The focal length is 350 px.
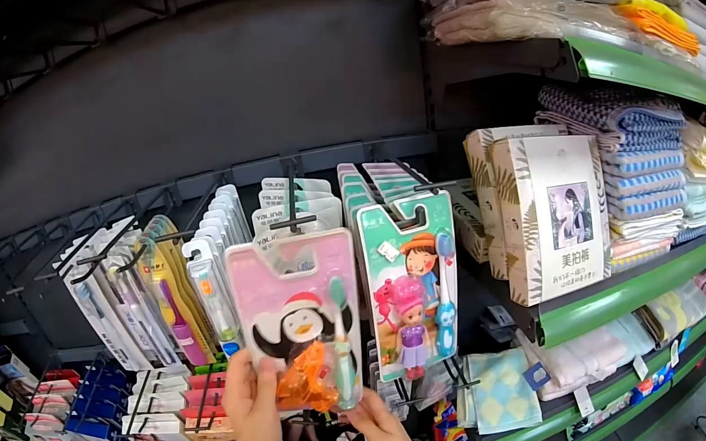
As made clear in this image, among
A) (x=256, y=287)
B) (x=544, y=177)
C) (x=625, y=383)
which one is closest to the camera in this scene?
(x=256, y=287)

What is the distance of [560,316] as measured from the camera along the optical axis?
1.089 ft

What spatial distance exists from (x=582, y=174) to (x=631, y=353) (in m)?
0.543

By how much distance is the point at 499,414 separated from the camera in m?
0.506

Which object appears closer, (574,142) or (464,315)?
(574,142)

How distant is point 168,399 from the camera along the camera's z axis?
496 millimetres

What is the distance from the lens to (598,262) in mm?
342

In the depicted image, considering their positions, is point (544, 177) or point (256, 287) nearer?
point (256, 287)

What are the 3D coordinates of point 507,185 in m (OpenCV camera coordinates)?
(0.162, -0.040, 0.339)

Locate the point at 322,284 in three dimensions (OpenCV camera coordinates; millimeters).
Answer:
(-25, 52, 281)

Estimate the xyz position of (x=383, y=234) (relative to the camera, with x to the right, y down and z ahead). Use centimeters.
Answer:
(2.8, 1.2, 32.2)

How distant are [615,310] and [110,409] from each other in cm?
84.4

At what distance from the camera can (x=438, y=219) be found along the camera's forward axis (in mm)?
342

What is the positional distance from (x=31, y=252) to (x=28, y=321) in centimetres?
25.3

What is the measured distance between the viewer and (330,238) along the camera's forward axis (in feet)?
0.905

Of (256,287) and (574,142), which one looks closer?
(256,287)

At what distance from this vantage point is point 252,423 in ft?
0.843

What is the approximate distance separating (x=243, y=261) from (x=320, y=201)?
159 mm

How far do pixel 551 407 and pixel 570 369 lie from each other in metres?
0.095

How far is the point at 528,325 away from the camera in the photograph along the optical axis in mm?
343

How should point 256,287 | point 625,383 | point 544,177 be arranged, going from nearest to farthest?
point 256,287
point 544,177
point 625,383

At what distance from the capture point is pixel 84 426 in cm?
40.8

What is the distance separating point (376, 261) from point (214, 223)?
18.5 cm
